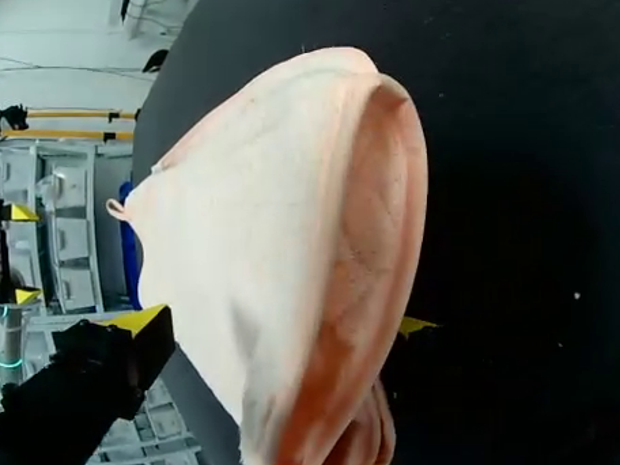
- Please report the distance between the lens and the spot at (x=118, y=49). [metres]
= 1.654
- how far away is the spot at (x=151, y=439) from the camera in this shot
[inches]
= 72.7
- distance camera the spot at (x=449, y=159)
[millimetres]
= 78
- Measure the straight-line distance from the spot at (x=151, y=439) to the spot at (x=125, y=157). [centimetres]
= 254.4
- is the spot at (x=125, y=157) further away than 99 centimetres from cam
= yes
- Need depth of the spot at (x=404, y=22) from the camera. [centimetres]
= 7.7
